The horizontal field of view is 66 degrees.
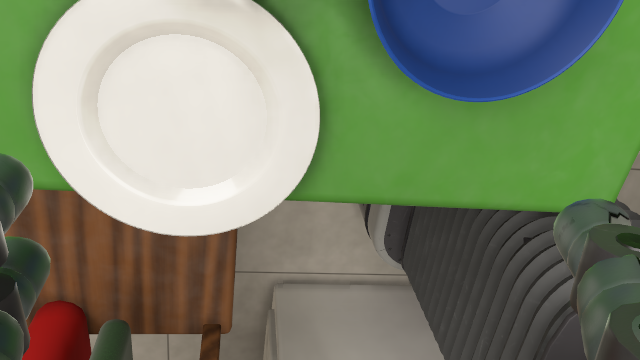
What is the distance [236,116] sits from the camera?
478 mm

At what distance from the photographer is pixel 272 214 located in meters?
1.492

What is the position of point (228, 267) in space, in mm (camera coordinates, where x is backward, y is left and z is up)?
(-928, 173, -166)

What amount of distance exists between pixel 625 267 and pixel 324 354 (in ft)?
4.487

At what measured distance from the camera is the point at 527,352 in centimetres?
73.5

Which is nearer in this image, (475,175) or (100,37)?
(100,37)

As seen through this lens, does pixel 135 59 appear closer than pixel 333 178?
Yes

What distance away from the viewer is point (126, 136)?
1.555 ft

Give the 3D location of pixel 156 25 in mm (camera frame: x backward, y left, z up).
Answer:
(-421, 141, 133)

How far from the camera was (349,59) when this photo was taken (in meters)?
0.470

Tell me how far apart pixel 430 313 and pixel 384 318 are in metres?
0.463

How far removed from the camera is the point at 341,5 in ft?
1.458

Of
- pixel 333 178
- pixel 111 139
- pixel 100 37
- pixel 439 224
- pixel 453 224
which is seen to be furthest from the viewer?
pixel 439 224

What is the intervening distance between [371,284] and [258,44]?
135.3 cm

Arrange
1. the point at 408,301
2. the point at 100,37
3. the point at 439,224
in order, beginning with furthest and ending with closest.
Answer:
the point at 408,301 > the point at 439,224 > the point at 100,37

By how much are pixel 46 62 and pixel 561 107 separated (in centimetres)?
50.4

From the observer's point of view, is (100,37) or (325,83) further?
(325,83)

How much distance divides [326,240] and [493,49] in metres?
1.158

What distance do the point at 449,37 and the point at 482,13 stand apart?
38 millimetres

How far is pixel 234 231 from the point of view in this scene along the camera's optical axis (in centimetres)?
89.4

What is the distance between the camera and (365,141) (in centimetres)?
51.4

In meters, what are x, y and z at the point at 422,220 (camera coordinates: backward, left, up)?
(-1.175, -0.246, -0.097)

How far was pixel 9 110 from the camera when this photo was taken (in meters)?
0.453
